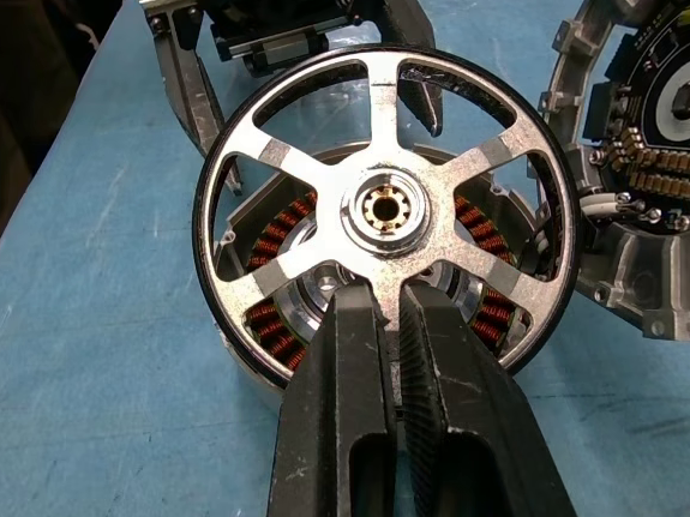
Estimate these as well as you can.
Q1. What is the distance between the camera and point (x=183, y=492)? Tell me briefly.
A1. The estimated depth of point (x=183, y=492) from the camera is 5.1 inches.

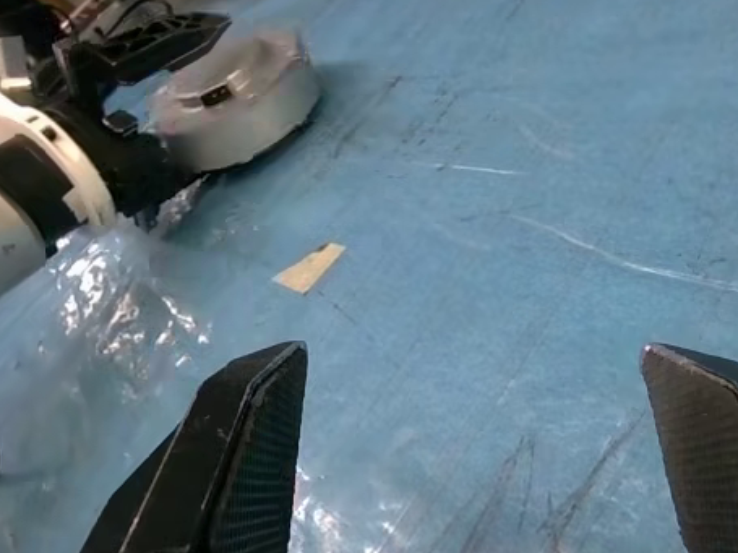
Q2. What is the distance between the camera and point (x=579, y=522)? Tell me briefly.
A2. The estimated depth of point (x=579, y=522) from the camera is 5.1 inches.

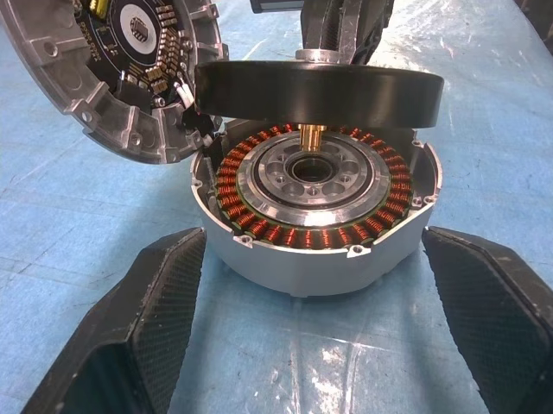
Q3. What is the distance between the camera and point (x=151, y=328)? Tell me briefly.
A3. The estimated depth of point (x=151, y=328) from the camera is 2.6 inches.

